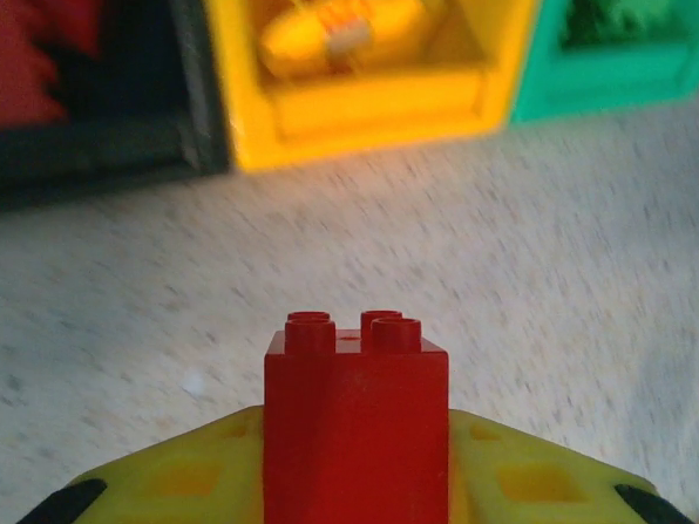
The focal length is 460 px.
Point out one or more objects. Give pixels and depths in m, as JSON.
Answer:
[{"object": "red brick", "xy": [357, 439], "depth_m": 0.074}]

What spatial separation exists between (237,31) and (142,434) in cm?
15.0

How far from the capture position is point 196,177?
167 millimetres

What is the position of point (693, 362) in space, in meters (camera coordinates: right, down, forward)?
(0.188, 0.055, 0.246)

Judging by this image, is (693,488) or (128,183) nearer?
(128,183)

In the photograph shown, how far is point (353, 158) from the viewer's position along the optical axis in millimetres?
218

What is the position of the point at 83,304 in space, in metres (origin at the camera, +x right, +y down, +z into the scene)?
(-0.105, 0.017, 0.178)

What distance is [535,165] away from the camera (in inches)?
9.59

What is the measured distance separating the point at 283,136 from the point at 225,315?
7.7cm

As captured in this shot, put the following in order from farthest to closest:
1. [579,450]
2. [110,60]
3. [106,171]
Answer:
[579,450] > [110,60] > [106,171]

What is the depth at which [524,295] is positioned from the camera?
227 mm

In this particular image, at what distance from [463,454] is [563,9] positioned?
7.12 inches

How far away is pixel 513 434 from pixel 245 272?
0.142m

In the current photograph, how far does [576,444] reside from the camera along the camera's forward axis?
220mm

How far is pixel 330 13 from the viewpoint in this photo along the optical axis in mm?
157

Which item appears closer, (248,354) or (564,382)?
(248,354)

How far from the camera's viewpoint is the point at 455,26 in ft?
0.676

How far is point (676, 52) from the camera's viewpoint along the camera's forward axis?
22.2 cm
